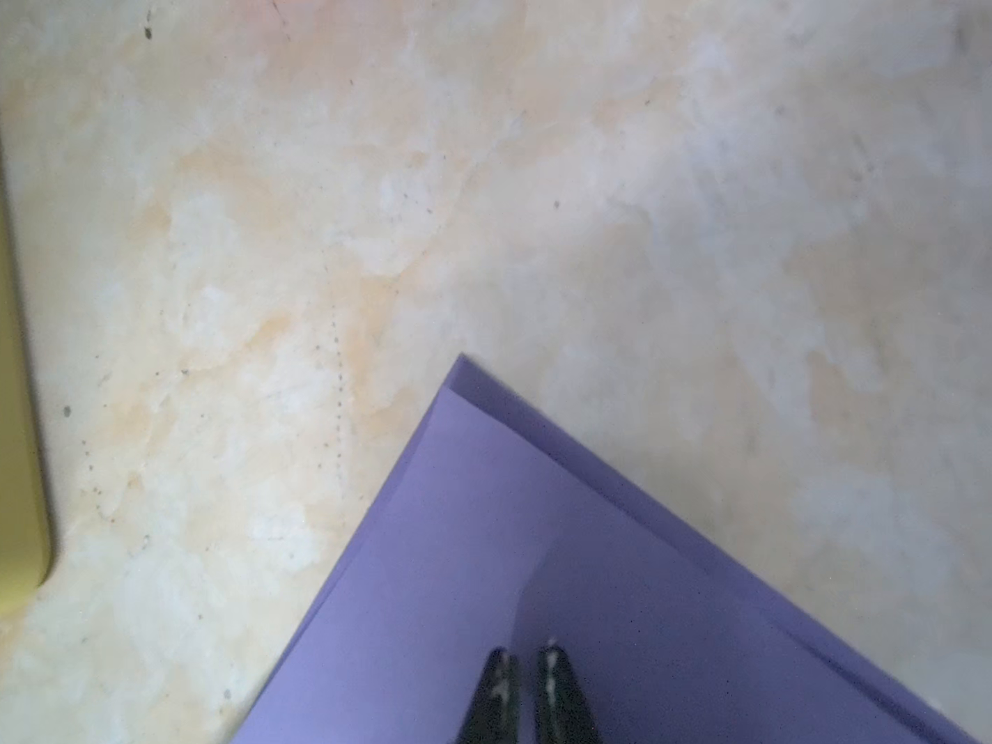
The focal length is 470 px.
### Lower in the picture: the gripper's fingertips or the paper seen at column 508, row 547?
The gripper's fingertips

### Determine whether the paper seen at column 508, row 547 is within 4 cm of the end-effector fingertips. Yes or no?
Yes

